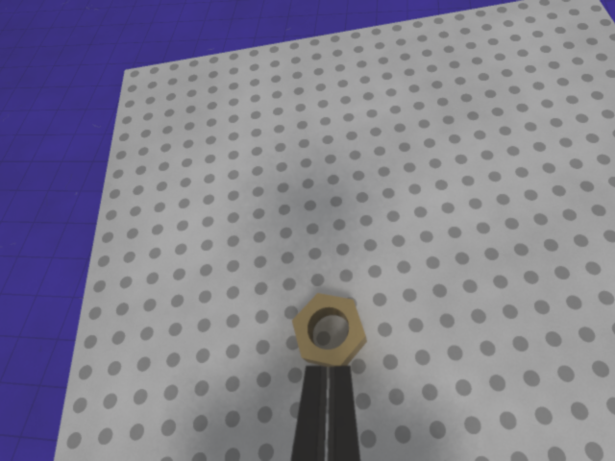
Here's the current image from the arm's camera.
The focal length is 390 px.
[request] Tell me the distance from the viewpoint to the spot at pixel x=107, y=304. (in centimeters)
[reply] 23.4 cm
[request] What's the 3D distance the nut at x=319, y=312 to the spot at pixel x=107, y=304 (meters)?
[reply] 0.126 m
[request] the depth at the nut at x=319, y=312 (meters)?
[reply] 0.196 m
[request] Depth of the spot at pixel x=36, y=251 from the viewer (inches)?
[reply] 10.4 in
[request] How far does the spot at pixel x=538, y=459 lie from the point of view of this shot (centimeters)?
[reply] 16.1 cm
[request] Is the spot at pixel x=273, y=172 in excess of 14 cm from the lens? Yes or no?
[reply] yes
